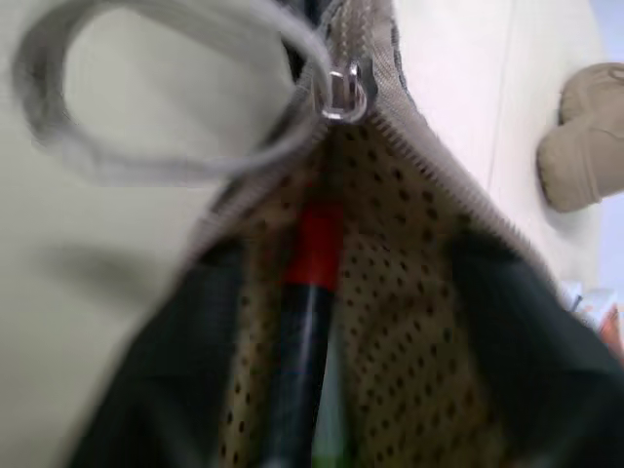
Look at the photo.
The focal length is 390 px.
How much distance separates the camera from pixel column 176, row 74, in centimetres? 16.0 cm
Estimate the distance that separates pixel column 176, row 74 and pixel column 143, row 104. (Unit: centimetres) 2.1 cm
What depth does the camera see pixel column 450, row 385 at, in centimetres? 10.2 cm
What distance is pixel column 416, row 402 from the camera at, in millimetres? 116 mm
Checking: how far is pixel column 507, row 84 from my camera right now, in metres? 0.371 m
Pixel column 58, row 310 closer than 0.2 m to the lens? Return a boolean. true
